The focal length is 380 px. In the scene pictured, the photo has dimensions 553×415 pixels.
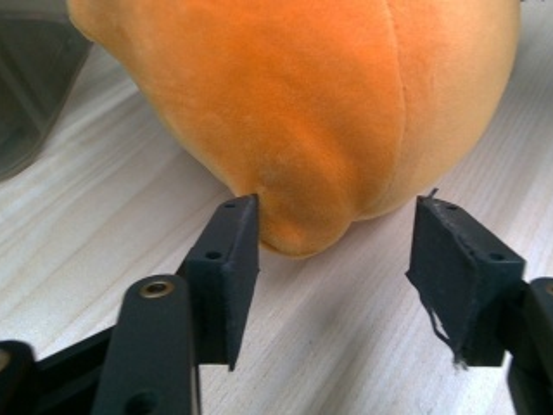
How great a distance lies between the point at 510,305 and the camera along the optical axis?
0.067m

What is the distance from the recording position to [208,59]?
0.102 metres

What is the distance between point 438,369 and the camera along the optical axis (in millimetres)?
118

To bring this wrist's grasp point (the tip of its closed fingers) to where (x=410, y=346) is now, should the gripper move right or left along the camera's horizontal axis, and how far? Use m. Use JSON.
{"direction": "right", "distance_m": 0.027}

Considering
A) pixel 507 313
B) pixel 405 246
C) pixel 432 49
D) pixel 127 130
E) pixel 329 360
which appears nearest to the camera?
pixel 507 313

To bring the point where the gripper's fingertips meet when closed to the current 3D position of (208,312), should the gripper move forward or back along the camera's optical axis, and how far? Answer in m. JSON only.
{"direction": "back", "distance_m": 0.039}

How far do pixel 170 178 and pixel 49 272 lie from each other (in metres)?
0.055

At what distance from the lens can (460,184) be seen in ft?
0.521

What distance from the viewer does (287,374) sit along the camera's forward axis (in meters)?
0.119

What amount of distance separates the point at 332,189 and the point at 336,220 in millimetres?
15

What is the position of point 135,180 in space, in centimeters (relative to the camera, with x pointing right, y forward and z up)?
(-5.8, 16.0, 1.1)

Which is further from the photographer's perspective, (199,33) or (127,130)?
(127,130)

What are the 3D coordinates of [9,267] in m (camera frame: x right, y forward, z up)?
(-0.094, 0.140, -0.021)

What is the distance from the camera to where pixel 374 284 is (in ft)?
0.441

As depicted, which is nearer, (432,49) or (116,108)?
(432,49)

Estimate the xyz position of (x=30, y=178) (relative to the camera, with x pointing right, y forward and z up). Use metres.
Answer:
(-0.101, 0.161, 0.012)

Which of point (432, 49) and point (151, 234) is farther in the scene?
point (151, 234)

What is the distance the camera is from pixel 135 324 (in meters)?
0.060

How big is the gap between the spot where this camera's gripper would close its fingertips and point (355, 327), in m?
0.037

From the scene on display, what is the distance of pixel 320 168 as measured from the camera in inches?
3.86

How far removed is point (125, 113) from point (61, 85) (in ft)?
0.100

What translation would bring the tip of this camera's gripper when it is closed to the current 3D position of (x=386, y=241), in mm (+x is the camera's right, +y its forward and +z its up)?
(25, 32, -6)

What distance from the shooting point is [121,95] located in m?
0.188

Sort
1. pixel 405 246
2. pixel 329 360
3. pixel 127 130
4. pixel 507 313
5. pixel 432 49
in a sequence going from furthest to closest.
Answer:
pixel 127 130 > pixel 405 246 > pixel 329 360 > pixel 432 49 > pixel 507 313

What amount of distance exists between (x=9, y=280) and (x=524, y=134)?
0.227 m

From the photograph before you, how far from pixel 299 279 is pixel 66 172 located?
10.8 cm
